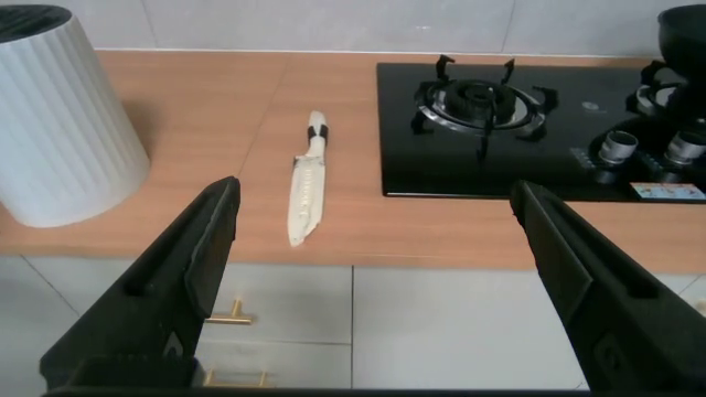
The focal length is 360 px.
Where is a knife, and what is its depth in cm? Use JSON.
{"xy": [307, 182], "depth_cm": 44.2}
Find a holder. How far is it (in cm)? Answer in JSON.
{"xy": [61, 116], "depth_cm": 36.6}
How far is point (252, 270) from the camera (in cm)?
40.7
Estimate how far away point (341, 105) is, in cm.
58.7
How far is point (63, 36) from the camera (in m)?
0.36
